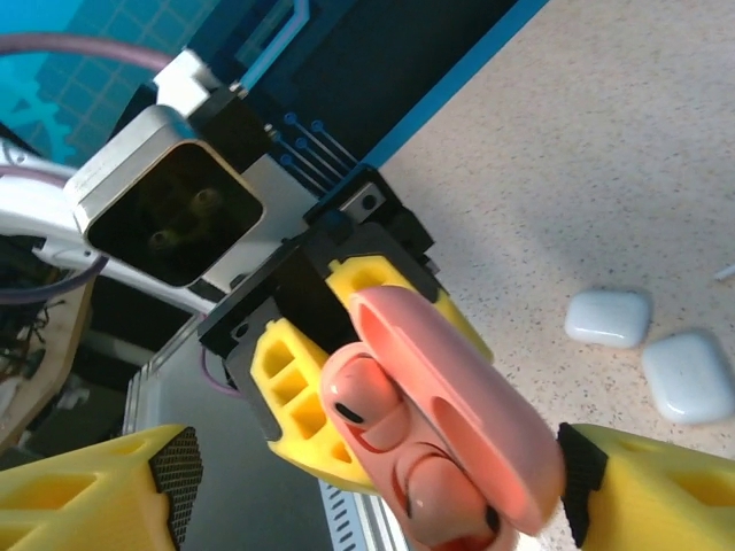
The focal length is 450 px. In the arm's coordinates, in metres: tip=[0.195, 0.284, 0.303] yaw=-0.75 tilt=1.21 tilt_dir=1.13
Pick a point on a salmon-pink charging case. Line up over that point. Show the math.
Salmon-pink charging case: pixel (434, 425)
Where the gripper would land: (391, 452)
Offset right in the picture ≈ 0.012 m
Offset up in the picture ≈ 0.003 m
Picture right, in the arm's axes = (cos(yaw), sin(yaw)) = (cos(-0.75), sin(-0.75)) = (0.732, -0.682)
Picture up, in the arm's axes = (-sin(yaw), cos(yaw)) = (0.682, 0.732)
Move = offset right × picture right + offset up × picture up = 0.012 × (0.732, -0.682) + 0.003 × (0.682, 0.732) = (0.011, -0.006) m
New position = tip + move = (0.195, 0.284) + (0.011, -0.006) = (0.206, 0.278) m
Length of the move = √(0.011² + (-0.006)²) = 0.013 m
Lined up before moving (within 0.02 m)? 0.013 < 0.02, so yes
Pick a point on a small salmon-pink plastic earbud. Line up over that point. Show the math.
Small salmon-pink plastic earbud: pixel (361, 393)
Where the gripper would land: (391, 452)
Offset right in the picture ≈ -0.002 m
Offset up in the picture ≈ 0.011 m
Picture right, in the arm's axes = (cos(yaw), sin(yaw)) = (cos(-0.75), sin(-0.75)) = (0.732, -0.682)
Picture up, in the arm's axes = (-sin(yaw), cos(yaw)) = (0.682, 0.732)
Move = offset right × picture right + offset up × picture up = -0.002 × (0.732, -0.682) + 0.011 × (0.682, 0.732) = (0.006, 0.009) m
New position = tip + move = (0.195, 0.284) + (0.006, 0.009) = (0.201, 0.293) m
Length of the move = √(0.006² + 0.009²) = 0.011 m
Lined up before moving (within 0.02 m)? 0.011 < 0.02, so yes
